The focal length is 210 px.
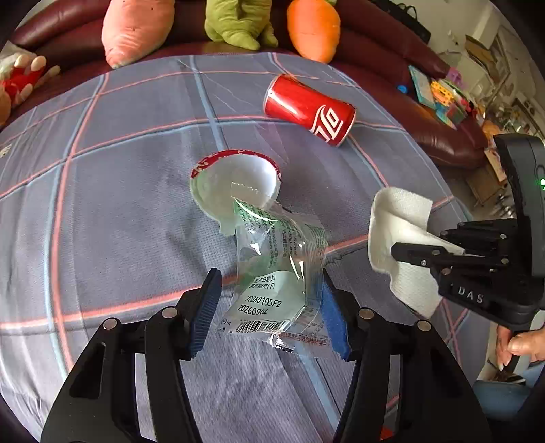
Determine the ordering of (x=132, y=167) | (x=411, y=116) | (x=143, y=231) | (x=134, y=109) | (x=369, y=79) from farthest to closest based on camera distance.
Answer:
(x=369, y=79)
(x=411, y=116)
(x=134, y=109)
(x=132, y=167)
(x=143, y=231)

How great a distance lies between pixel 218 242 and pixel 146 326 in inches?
3.22

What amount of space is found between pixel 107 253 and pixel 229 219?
0.305 ft

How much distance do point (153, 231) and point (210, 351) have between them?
0.09 meters

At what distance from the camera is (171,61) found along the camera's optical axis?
0.874ft

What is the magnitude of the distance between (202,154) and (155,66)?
0.854ft

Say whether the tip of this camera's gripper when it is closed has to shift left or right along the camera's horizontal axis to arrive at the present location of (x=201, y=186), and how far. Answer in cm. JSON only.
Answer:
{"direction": "left", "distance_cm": 4.1}

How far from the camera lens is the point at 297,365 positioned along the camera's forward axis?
111 mm

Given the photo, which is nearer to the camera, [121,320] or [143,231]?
[121,320]

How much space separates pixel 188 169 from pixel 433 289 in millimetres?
239

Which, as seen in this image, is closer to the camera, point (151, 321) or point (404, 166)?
point (151, 321)

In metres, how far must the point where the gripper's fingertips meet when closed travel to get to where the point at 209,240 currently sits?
0.04

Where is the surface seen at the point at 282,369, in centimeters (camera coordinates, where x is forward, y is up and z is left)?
(10.8, -9.3, -1.0)

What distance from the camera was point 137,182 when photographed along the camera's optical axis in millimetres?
146

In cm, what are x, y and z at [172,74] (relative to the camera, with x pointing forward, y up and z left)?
(24.3, 23.0, 14.6)

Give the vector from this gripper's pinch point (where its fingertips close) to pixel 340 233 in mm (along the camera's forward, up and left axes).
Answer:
(37, 25, -62)

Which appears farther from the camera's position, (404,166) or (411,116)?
(411,116)

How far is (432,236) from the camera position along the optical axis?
0.13 metres

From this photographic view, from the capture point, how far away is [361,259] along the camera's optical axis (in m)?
0.16

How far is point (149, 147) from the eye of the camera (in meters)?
0.17

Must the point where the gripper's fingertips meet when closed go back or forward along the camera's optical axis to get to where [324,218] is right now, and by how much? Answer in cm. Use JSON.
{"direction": "forward", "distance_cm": 4.0}

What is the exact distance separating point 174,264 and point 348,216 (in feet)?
0.48

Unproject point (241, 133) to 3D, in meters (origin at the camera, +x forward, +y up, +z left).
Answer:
(0.197, 0.089, 0.025)

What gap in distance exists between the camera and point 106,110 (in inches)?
7.16

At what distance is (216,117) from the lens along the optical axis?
0.667 feet

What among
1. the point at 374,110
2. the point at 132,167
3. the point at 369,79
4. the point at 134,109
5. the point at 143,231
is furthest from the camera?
the point at 369,79

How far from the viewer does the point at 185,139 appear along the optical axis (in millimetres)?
179
